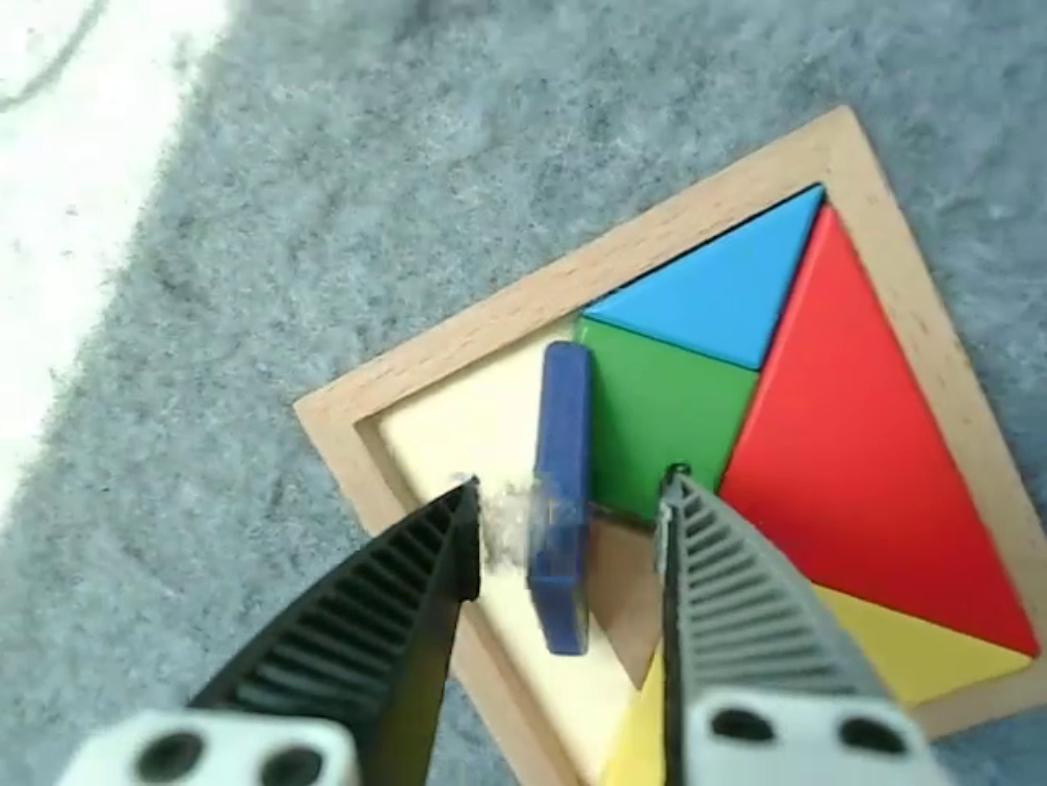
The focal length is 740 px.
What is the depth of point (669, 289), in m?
0.136
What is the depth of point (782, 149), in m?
0.129
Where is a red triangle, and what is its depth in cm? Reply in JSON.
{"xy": [851, 459], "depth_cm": 13.9}
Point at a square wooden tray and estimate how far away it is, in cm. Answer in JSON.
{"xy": [493, 320], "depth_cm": 14.3}
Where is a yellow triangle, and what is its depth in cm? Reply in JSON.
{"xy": [915, 654], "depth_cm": 14.6}
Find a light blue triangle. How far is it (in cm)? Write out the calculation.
Pixel: (720, 289)
Opposite edges: (700, 245), (762, 361)
Size in the image = √((762 − 700)² + (361 − 245)²) = 132 px
Real size ≈ 2.4 cm
Depth = focal length × real size / size in the image = 740 × 2.4 / 132 = 13.5 cm
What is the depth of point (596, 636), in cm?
16.3
